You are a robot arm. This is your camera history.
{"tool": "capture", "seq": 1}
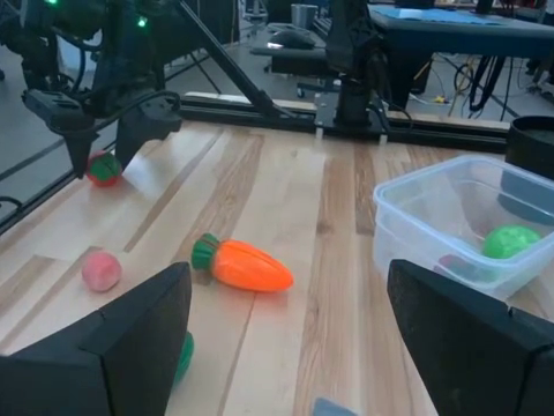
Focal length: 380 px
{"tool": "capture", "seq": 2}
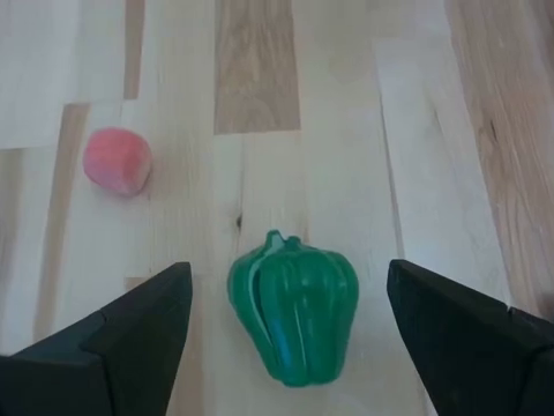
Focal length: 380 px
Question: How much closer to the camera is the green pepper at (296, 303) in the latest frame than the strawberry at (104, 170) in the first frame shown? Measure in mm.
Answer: 330 millimetres

